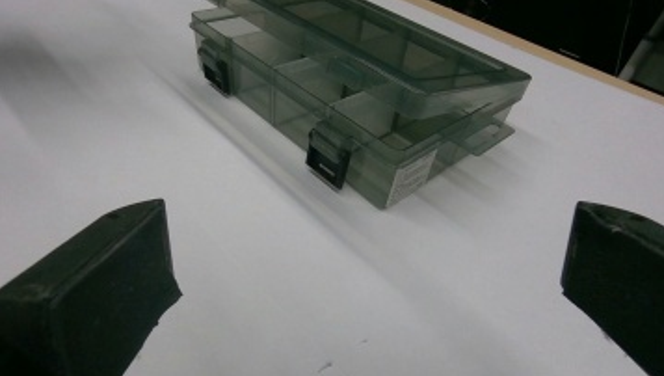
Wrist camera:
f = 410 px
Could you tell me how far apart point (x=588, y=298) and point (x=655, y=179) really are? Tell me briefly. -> Around 0.246 meters.
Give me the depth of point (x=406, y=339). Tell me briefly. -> Roughly 0.164 meters from the viewpoint.
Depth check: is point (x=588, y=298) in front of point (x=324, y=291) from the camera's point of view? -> yep
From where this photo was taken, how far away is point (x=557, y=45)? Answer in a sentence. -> That's 1.669 meters.
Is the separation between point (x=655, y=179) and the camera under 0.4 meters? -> yep
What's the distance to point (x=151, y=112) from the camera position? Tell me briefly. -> Looks like 0.260 meters.
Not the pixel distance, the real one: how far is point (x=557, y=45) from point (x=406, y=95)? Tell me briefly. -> Estimated: 1.818 meters.
